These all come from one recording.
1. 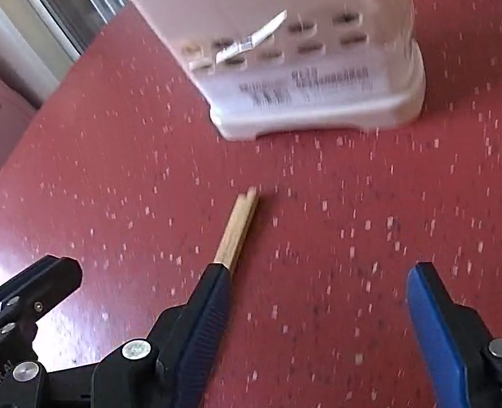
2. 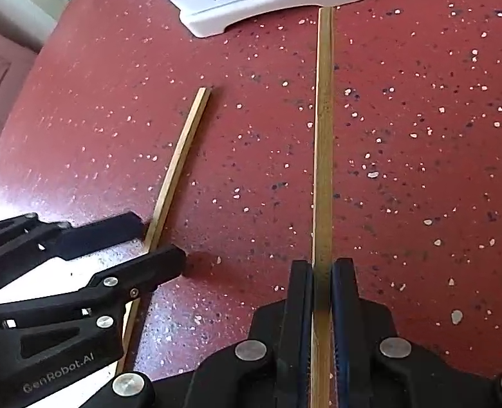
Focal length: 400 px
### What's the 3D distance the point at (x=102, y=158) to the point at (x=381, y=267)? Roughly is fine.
23 cm

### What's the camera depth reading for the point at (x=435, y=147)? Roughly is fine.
15 cm

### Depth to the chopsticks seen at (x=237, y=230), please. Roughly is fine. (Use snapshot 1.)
24 cm

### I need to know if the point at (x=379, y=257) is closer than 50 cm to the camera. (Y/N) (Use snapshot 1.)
Y

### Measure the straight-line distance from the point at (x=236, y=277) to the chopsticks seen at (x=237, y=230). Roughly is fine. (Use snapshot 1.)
3 cm

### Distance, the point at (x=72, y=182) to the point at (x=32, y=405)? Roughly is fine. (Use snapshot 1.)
34 cm

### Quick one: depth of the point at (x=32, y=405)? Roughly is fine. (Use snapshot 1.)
6 cm

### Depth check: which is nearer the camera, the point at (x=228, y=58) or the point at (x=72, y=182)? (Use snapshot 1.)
the point at (x=228, y=58)

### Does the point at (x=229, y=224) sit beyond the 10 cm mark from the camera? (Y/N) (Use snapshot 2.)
Y

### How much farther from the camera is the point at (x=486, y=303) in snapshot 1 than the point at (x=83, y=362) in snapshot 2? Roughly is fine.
2 cm

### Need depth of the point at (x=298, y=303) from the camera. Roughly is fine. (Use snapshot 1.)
20 cm

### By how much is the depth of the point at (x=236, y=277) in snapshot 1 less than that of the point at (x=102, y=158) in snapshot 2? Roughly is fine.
7 cm

